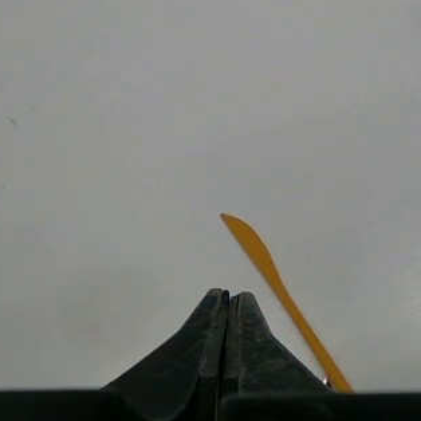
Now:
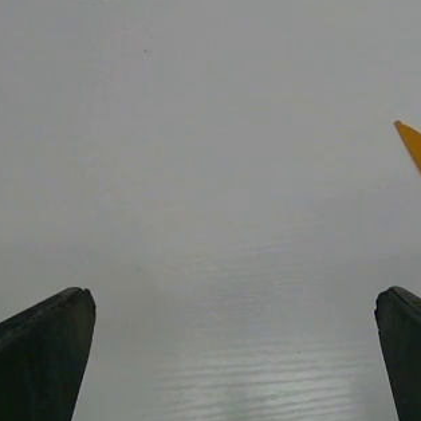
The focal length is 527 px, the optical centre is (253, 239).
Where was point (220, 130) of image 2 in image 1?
[84, 249]
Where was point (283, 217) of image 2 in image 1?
[149, 314]
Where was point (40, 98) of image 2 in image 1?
out of view
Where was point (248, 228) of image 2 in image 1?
[124, 330]
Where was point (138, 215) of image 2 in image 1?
[33, 338]
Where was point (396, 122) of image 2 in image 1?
[221, 214]
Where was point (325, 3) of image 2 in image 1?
[147, 116]
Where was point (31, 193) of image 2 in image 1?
out of view
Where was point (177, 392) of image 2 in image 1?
out of view
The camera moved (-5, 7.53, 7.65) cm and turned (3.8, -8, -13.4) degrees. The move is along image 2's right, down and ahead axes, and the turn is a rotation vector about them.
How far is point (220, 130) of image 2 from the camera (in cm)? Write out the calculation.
Same point in image 1: (84, 249)
Lens distortion: small
Without the rotation = (84, 249) rotated by (-3.8, 8, 13.4) degrees = (160, 253)
Shift in y = 253 - 130 = 123 px
Pixels from centre = 253 - 239 = 14 px
Depth = (focal length * move down - pixels from centre * move ahead) / shift = (527 * 7.53 - 14 * 7.65) / 123 = (3968.31 - 107.1) / 123 = 3861.21 / 123 = 31.4 cm
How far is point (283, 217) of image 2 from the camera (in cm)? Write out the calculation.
Same point in image 1: (149, 314)
Lens distortion: small
Without the rotation = (149, 314) rotated by (-3.8, 8, 13.4) degrees = (204, 330)
Shift in y = 330 - 217 = 113 px
Pixels from centre = 330 - 239 = 91 px
Depth = (focal length * move down - pixels from centre * move ahead) / shift = (527 * 7.53 - 91 * 7.65) / 113 = (3968.31 - 696.15) / 113 = 3272.16 / 113 = 29.0 cm
